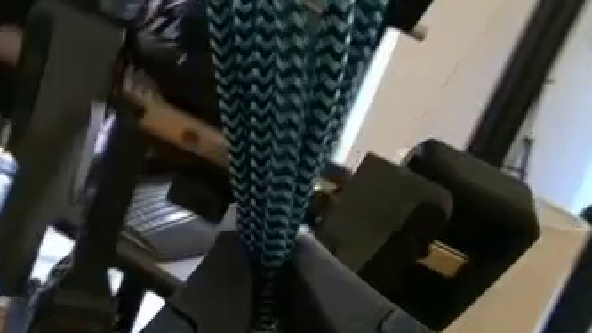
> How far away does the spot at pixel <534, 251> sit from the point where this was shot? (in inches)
17.7in
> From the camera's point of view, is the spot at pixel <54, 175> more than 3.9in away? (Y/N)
Y
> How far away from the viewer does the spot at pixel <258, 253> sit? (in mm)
95mm
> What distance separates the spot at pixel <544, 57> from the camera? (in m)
0.623m
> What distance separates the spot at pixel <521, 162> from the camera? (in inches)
139.0in
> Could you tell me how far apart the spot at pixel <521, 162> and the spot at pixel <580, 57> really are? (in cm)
63.9cm
